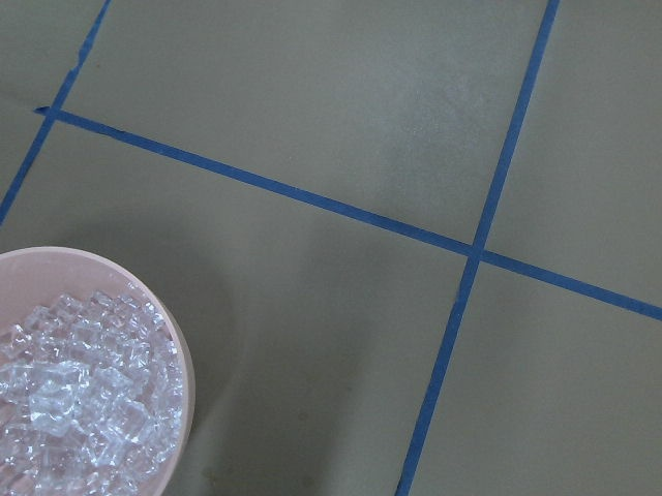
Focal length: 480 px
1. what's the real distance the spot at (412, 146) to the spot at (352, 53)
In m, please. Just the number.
0.107
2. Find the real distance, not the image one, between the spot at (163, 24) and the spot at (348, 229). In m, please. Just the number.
0.270
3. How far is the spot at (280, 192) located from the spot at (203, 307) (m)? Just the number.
0.118
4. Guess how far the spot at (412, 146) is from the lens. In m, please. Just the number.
0.424
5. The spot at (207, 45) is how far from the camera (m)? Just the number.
0.452
